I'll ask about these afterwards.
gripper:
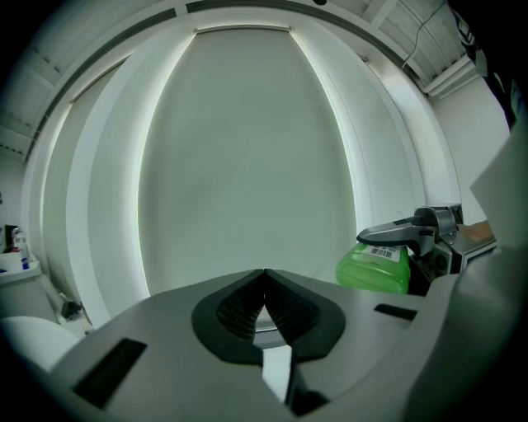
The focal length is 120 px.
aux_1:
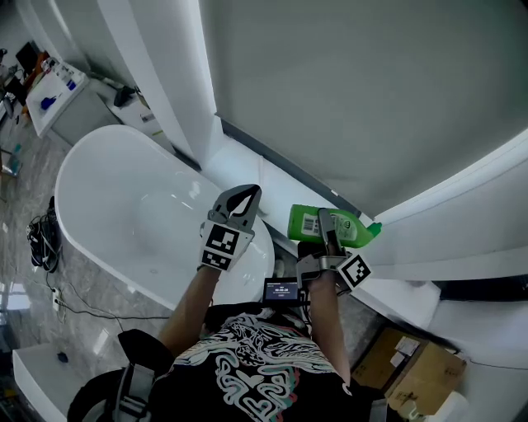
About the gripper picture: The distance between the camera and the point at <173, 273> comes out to 12.4 inches.
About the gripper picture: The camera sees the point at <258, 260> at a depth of 13.6 inches.
